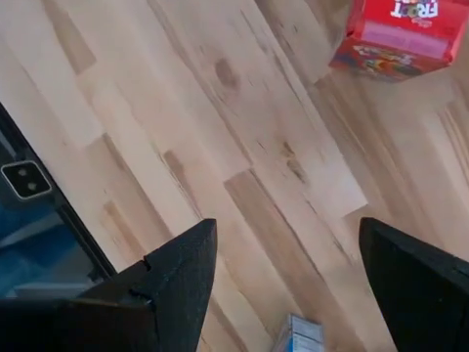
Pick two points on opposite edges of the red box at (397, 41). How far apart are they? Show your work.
Actual size ≈ 7.5 cm
Edges: (341, 41), (460, 41)
Apparent size = 460 - 341 = 119 px
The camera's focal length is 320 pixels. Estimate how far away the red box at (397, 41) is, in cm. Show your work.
Depth = focal length * actual size / apparent size = 320 * 7.5 / 119 = 20.2 cm
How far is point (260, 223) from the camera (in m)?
0.373
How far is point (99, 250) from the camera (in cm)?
40.1
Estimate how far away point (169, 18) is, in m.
0.339
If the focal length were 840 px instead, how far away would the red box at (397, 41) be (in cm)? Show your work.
Depth = focal length * actual size / apparent size = 840 * 7.5 / 119 = 52.9 cm
